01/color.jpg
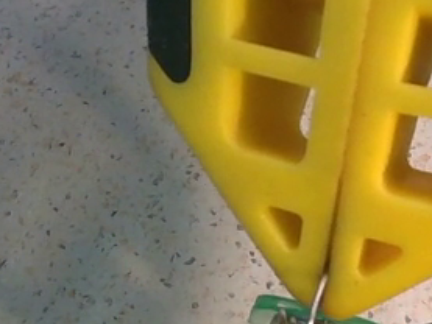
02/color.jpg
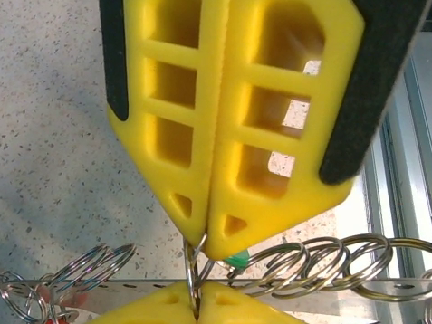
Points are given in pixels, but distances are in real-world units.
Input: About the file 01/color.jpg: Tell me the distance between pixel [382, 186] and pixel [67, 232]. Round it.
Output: approx. 18 centimeters
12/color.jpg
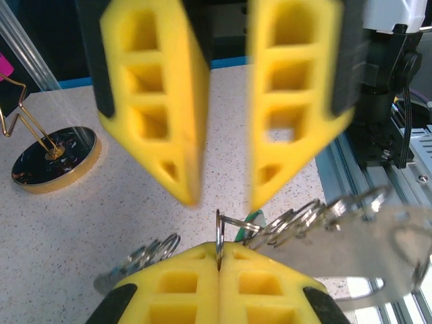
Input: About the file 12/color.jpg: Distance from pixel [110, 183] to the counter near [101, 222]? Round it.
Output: approx. 8 centimeters
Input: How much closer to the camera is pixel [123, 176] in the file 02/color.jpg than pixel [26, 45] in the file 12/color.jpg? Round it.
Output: 46 centimeters
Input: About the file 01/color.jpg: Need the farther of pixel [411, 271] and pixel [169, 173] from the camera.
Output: pixel [169, 173]
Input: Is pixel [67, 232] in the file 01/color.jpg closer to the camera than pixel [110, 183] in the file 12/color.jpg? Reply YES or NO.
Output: YES
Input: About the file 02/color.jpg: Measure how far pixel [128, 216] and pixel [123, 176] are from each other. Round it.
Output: approx. 3 centimeters
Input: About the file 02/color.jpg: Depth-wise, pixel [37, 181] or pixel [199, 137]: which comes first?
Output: pixel [199, 137]
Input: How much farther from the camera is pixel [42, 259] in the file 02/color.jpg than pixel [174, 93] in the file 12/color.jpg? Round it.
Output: 13 centimeters
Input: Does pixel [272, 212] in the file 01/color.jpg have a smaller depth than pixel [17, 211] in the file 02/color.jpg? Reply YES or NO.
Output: YES
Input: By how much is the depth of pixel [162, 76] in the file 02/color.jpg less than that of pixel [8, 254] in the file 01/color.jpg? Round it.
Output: 16 centimeters
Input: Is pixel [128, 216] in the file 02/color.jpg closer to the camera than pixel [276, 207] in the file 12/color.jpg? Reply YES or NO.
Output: YES
